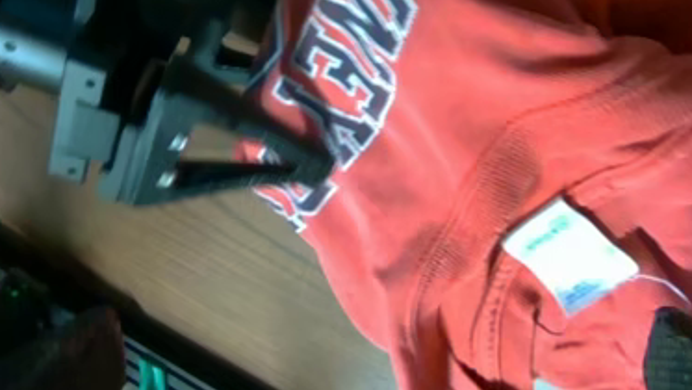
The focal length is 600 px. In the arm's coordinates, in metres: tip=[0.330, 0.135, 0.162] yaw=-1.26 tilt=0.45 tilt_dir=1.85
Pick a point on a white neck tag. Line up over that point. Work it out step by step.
White neck tag: pixel (559, 246)
Going straight down, the gripper lands at: (542, 118)
Error right in the image ~ 0.011 m
Error up in the image ~ -0.042 m
Image right, in the arm's axes = (cos(yaw), sin(yaw)) = (cos(-1.26), sin(-1.26)) = (0.306, -0.952)
Image up, in the arm's axes = (-sin(yaw), cos(yaw)) = (0.952, 0.306)
Move = error right * image right + error up * image up = 0.011 * (0.306, -0.952) + (-0.042) * (0.952, 0.306) = (-0.037, -0.023) m
Goal = tip + move = (0.330, 0.135) + (-0.037, -0.023) = (0.293, 0.112) m
Length of the move = sqrt((-0.037)**2 + (-0.023)**2) = 0.044 m
Already lined up (within 0.02 m)? 0.044 >= 0.02, so no
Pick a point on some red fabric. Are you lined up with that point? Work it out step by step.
Red fabric: pixel (596, 84)
Going straight down, the gripper lands at: (542, 118)
Error right in the image ~ 0.014 m
Error up in the image ~ 0.013 m
Image right, in the arm's axes = (cos(yaw), sin(yaw)) = (cos(-1.26), sin(-1.26)) = (0.306, -0.952)
Image up, in the arm's axes = (-sin(yaw), cos(yaw)) = (0.952, 0.306)
Move = error right * image right + error up * image up = 0.014 * (0.306, -0.952) + 0.013 * (0.952, 0.306) = (0.017, -0.009) m
Goal = tip + move = (0.330, 0.135) + (0.017, -0.009) = (0.347, 0.126) m
Length of the move = sqrt(0.017**2 + (-0.009)**2) = 0.019 m
Lined up (within 0.02 m)? 0.019 < 0.02, so yes
